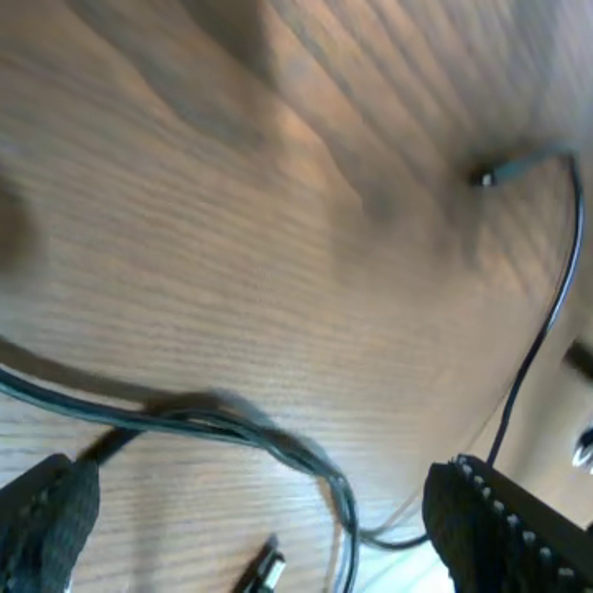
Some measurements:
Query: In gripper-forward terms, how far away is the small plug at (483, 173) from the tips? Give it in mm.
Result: about 163 mm
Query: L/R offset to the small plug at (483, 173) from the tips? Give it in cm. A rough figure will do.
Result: 10 cm to the right
